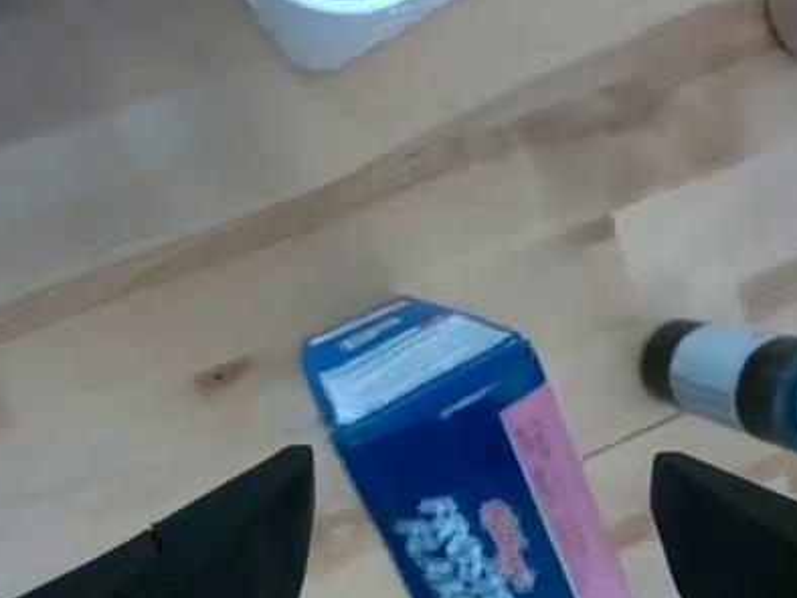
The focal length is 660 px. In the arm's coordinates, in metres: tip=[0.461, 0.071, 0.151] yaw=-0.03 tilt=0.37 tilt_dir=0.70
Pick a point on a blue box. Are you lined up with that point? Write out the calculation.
Blue box: at (427, 382)
Where the gripper would land: (478, 470)
Gap right in the image ≈ -0.007 m
Gap up in the image ≈ 0.015 m
Image right, in the arm's axes = (cos(yaw), sin(yaw)) = (cos(-0.03), sin(-0.03)) = (1.000, -0.030)
Image up, in the arm's axes = (-sin(yaw), cos(yaw)) = (0.030, 1.000)
Move = gap right * image right + gap up * image up = -0.007 * (1.000, -0.030) + 0.015 * (0.030, 1.000) = (-0.007, 0.015) m
Target = tip + move = (0.461, 0.071) + (-0.007, 0.015) = (0.454, 0.086) m
Distance to move = sqrt((-0.007)^2 + 0.015^2) = 0.017 m
Lined up (within 0.02 m)? 0.017 < 0.02, so yes
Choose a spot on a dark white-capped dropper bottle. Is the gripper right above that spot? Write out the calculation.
Dark white-capped dropper bottle: at (791, 388)
Where the gripper would land: (478, 470)
Gap right in the image ≈ 0.108 m
Gap up in the image ≈ 0.004 m
Image right, in the arm's axes = (cos(yaw), sin(yaw)) = (cos(-0.03), sin(-0.03)) = (1.000, -0.030)
Image up, in the arm's axes = (-sin(yaw), cos(yaw)) = (0.030, 1.000)
Move = gap right * image right + gap up * image up = 0.108 * (1.000, -0.030) + 0.004 * (0.030, 1.000) = (0.108, 0.001) m
Target = tip + move = (0.461, 0.071) + (0.108, 0.001) = (0.569, 0.072) m
Distance to move = sqrt(0.108^2 + 0.001^2) = 0.108 m
Lined up (within 0.02 m)? 0.108 >= 0.02, so no
